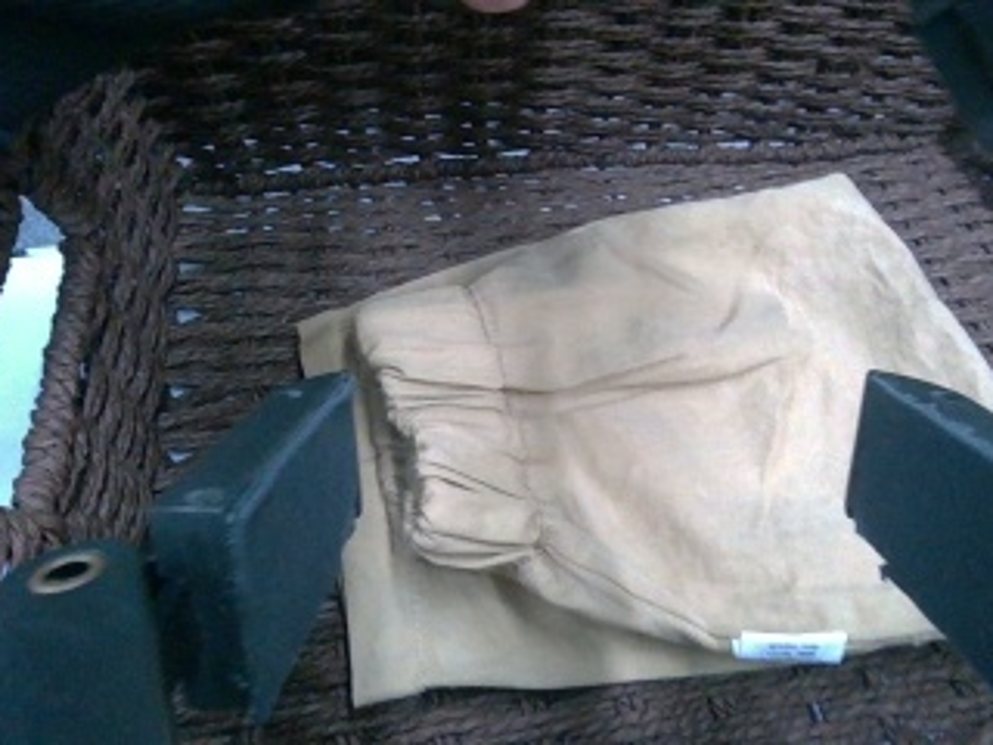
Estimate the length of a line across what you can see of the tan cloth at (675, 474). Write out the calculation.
True span ≈ 15.5 cm
Edges: (637, 216), (705, 667)
Span in pixels = √((705 - 637)² + (667 - 216)²) = 456 px
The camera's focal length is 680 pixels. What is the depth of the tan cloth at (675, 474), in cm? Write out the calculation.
Depth = focal length × true span / span in pixels = 680 × 15.5 / 456 = 23.1 cm
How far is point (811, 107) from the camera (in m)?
0.304
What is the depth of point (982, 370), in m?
0.226
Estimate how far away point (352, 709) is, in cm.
18.7
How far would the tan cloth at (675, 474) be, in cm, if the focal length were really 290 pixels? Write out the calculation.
Depth = focal length × true span / span in pixels = 290 × 15.5 / 456 = 9.9 cm
